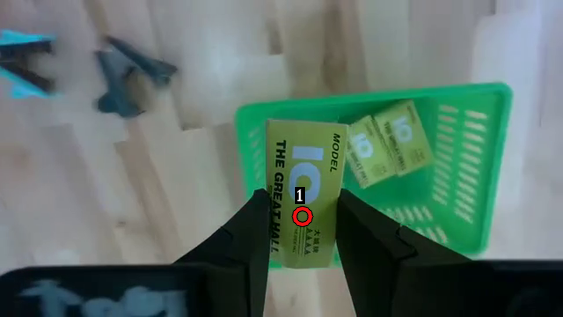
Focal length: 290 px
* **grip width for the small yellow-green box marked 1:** 0.023 m.
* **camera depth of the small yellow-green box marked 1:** 0.093 m.
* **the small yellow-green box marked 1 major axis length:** 0.048 m.
